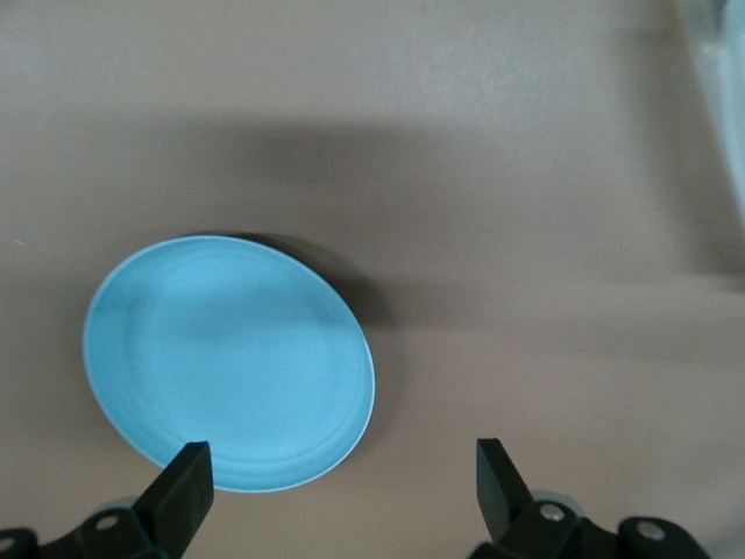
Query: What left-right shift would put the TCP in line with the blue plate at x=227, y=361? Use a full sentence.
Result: The left/right displacement of the blue plate at x=227, y=361 relative to the tool tip is 9.5 cm to the left.
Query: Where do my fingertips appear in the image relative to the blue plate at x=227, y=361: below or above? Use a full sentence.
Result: In the image, the fingertips are below the blue plate at x=227, y=361.
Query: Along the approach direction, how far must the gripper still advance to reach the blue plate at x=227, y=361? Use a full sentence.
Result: The fingertips would draw even with the blue plate at x=227, y=361 after a forward move of 16.2 cm.
